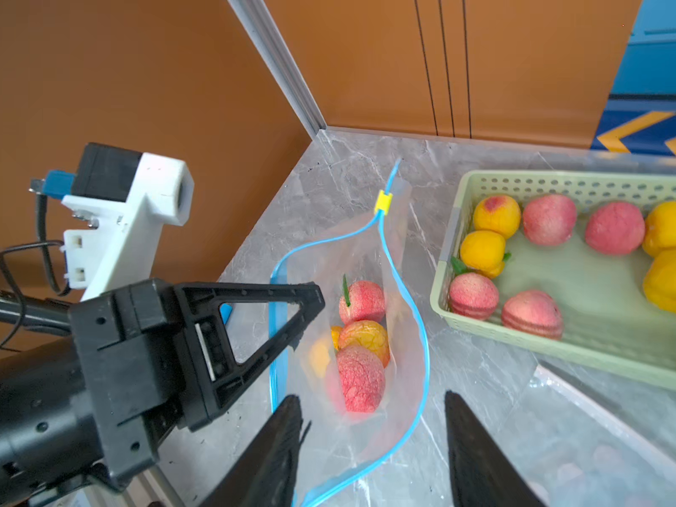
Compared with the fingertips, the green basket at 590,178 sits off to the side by 270 mm right.
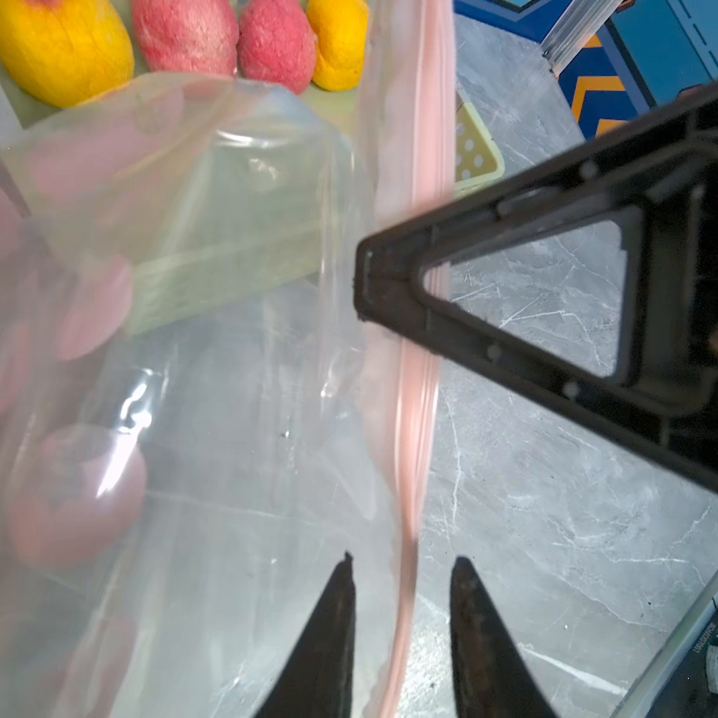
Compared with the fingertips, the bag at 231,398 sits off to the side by 107 mm left.
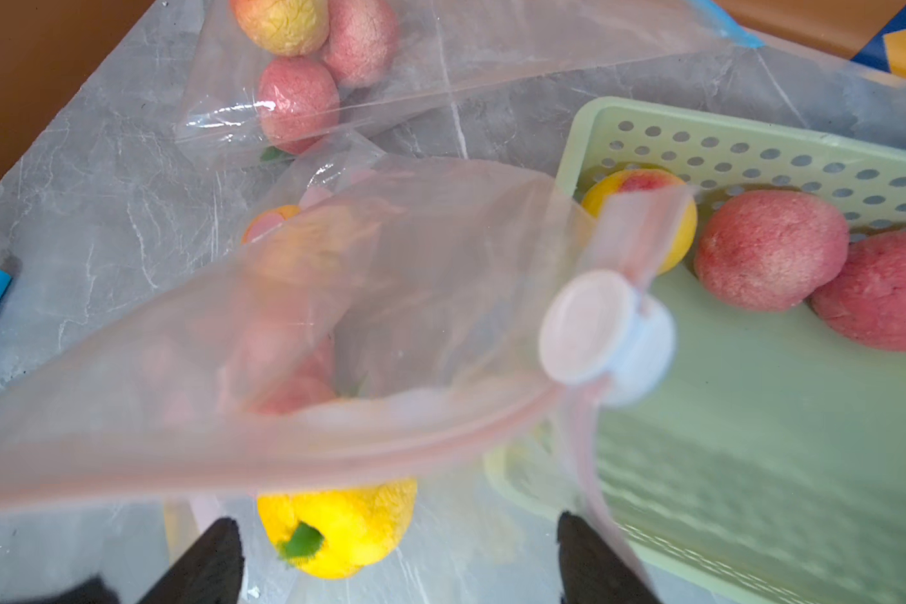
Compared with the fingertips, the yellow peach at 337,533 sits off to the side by 22 mm left.
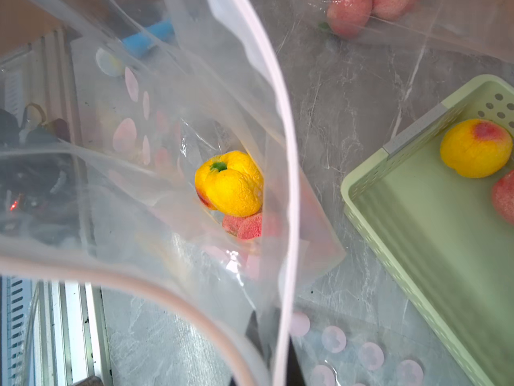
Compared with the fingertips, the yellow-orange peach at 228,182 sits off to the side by 42 mm left.
